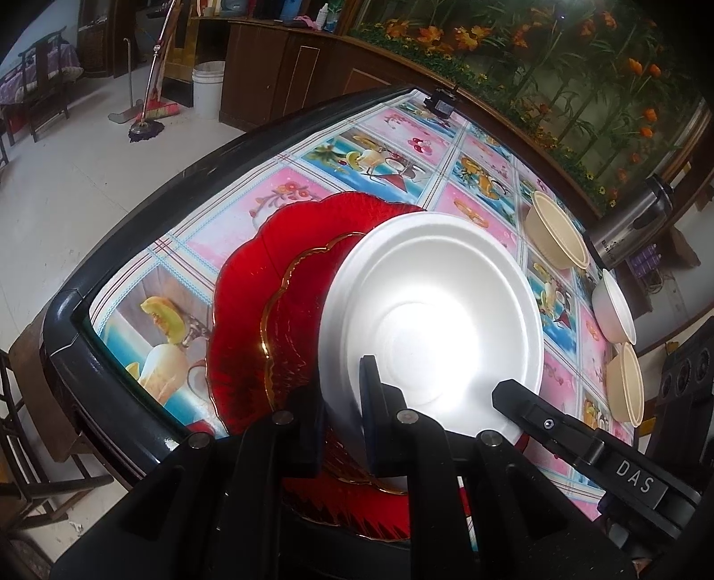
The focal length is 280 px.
The spot at x=511, y=208 or the spot at x=504, y=362: which one is nearer the camera?
Answer:
The spot at x=504, y=362.
What's the depth of the spot at x=357, y=163 in this frame, in mm?
Answer:
278 millimetres.
When you look at this picture and think about how far things are from the camera, which would you say is nearer, the spot at x=535, y=219 or the spot at x=166, y=224?
Answer:
The spot at x=166, y=224.
dist the spot at x=511, y=208 to the spot at x=574, y=279, in mm?
Answer:
171 millimetres.
Give the depth of the spot at x=574, y=279 relative to the camera. Give it in mm.
Answer:
350 millimetres.
